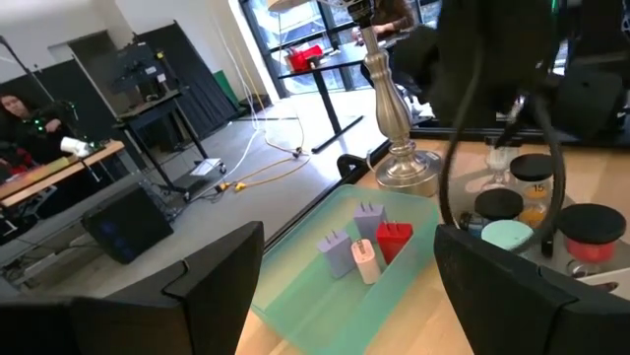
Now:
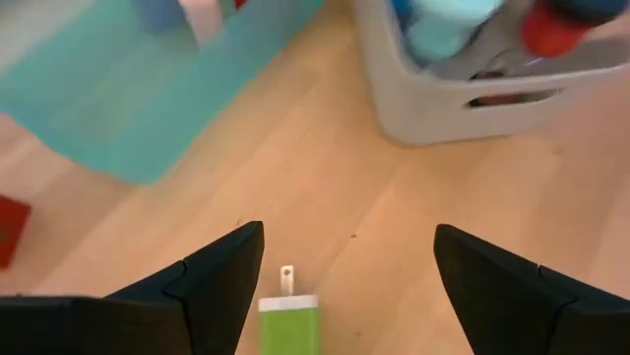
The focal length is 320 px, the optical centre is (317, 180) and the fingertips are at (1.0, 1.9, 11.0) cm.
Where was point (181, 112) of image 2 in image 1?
[362, 328]
